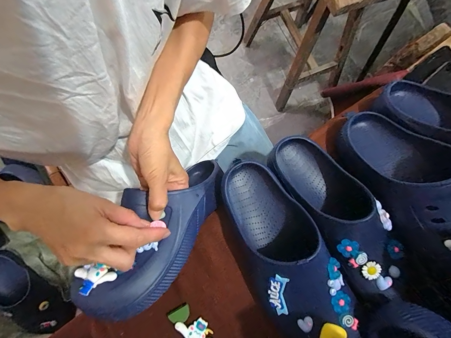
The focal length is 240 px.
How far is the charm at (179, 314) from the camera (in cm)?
33.4
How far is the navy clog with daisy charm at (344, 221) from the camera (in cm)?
32.6
